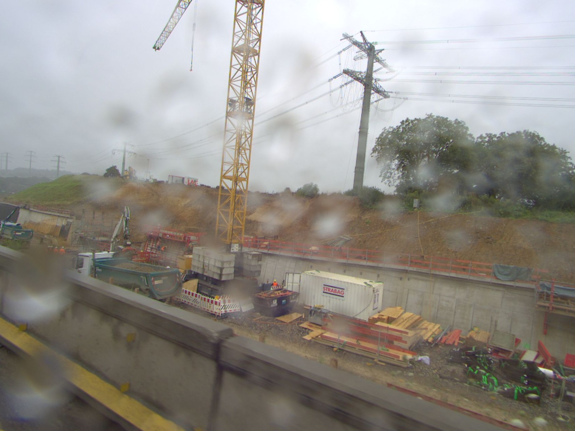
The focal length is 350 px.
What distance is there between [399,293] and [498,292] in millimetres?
7670

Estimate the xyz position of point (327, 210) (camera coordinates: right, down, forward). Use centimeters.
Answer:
(792, -95, 6949)

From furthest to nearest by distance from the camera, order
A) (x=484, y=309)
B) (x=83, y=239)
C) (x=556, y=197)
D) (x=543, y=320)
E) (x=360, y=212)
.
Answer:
1. (x=83, y=239)
2. (x=360, y=212)
3. (x=556, y=197)
4. (x=484, y=309)
5. (x=543, y=320)

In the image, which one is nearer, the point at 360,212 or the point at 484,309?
the point at 484,309

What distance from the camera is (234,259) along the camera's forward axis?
2747 cm

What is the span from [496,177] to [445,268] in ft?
106

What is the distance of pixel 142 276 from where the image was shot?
71.7ft

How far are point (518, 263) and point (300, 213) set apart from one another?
141 ft

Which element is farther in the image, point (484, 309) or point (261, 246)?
point (261, 246)

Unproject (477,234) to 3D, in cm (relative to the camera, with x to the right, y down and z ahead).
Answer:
(1919, 189, 3564)

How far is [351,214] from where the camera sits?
60308mm

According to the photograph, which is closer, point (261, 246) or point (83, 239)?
point (261, 246)

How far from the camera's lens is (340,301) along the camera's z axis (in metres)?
26.5

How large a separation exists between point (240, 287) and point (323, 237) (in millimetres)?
17941

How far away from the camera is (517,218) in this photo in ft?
124

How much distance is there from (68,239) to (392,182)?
65.2 meters

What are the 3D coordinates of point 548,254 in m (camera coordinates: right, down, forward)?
(22.75, 3.26, 30.63)

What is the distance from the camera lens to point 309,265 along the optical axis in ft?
122

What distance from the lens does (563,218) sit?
114 feet

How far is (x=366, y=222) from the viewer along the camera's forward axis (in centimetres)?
4292

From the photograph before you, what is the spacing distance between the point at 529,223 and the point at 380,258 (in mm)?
15209

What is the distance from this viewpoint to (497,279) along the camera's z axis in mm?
27118

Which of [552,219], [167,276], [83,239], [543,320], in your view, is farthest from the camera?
[83,239]
